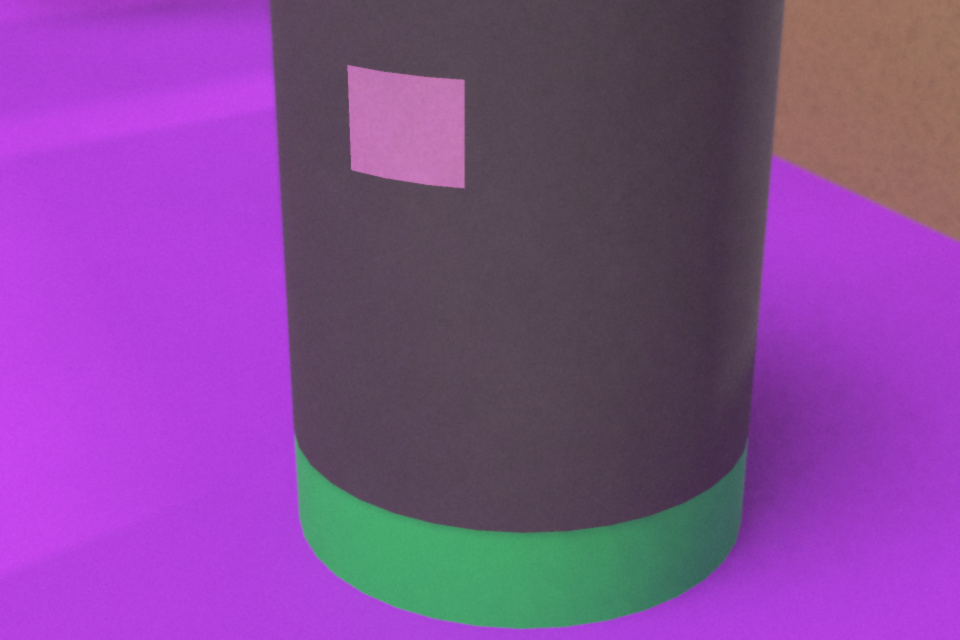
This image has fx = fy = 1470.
Input: quick q: the spot at pixel (755,508) under 0.5 m from the cam?
Output: yes
Input: Which of these two is further from the camera: the spot at pixel (347,225), the spot at pixel (897,82)?
Output: spot at pixel (897,82)
Input: For this image, determine the depth of the spot at pixel (606,259). Measure in metres. Roughly is fine. Just the number.
Output: 0.18
Input: Work out whether the spot at pixel (780,214) or the spot at pixel (464,230) is the more distant one.
Output: spot at pixel (780,214)
Input: Any idea how far the spot at pixel (755,508) is from the spot at pixel (897,82)? Measure in metres. Roughly is fine. Just the number.
Output: 0.15
Input: Determine the distance from the spot at pixel (464,230) to the spot at pixel (780,214). Measure in metres. Roughly is fine. Just the number.
Output: 0.19
Input: What is the depth value of the spot at pixel (585,367)? Measure in metres. Roughly is fine. Just the number.
Output: 0.18
